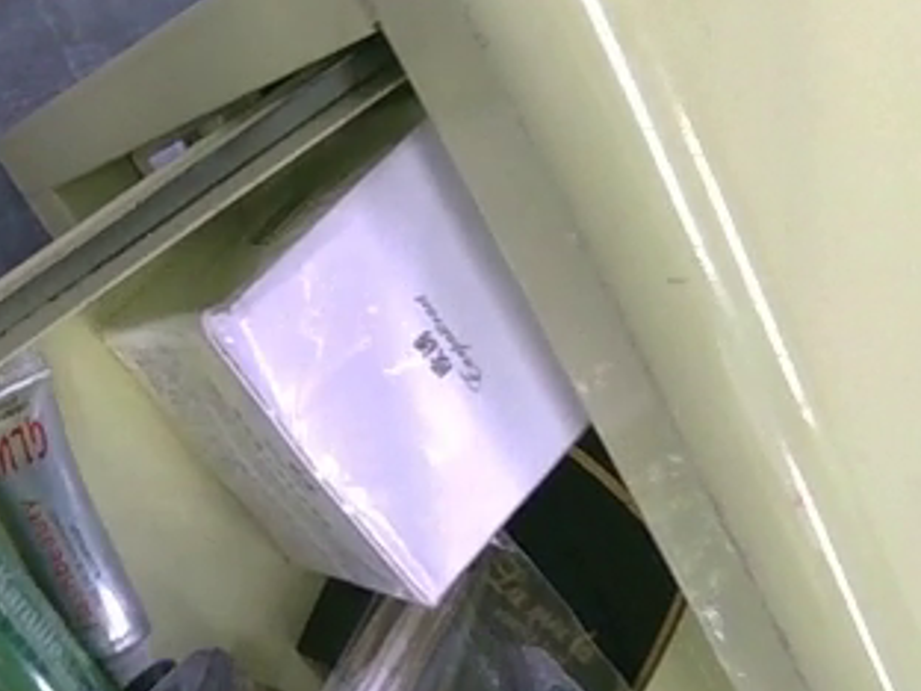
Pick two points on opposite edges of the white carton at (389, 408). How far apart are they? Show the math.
Actual size ≈ 5.7 cm
Opposite edges: (273, 243), (483, 543)
Apparent size = √((483 - 273)² + (543 - 243)²) = 366 px
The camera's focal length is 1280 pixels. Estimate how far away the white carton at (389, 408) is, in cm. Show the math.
Distance = focal length · actual size / apparent size = 1280 · 5.7 / 366 = 19.9 cm
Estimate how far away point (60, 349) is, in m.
0.21
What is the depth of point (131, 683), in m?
0.21
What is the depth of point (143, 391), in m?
0.22
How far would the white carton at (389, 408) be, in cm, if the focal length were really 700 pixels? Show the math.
Distance = focal length · actual size / apparent size = 700 · 5.7 / 366 = 10.9 cm
